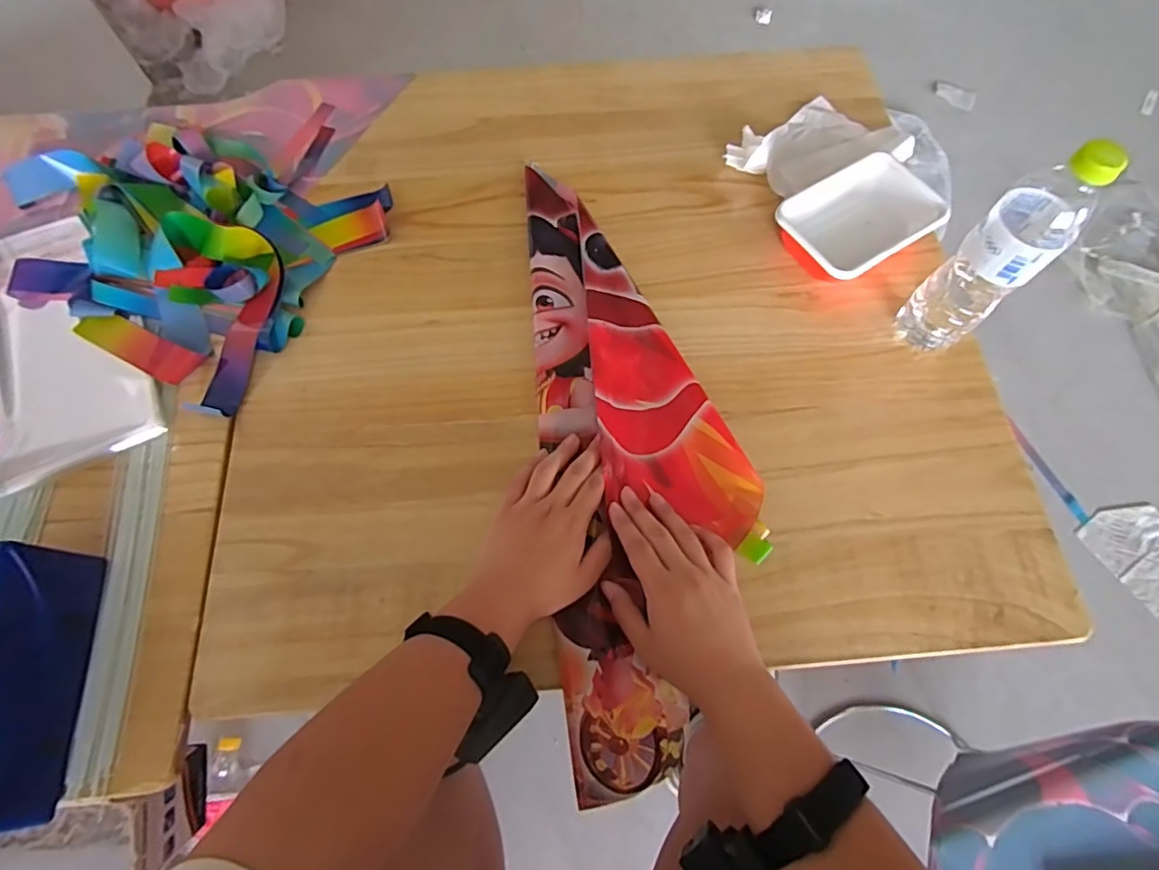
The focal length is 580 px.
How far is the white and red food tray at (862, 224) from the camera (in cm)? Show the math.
Opposite edges: (802, 249), (919, 178)
True size ≈ 15.2 cm
Size in pixels = √((919 − 802)² + (249 − 178)²) = 137 px
Depth = focal length × true size ÷ size in pixels = 580 × 15.2 ÷ 137 = 64.4 cm
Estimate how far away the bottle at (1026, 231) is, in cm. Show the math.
Opposite edges: (1114, 141), (910, 346)
True size ≈ 25.4 cm
Size in pixels = √((1114 − 910)² + (346 − 141)²) = 289 px
Depth = focal length × true size ÷ size in pixels = 580 × 25.4 ÷ 289 = 51.0 cm
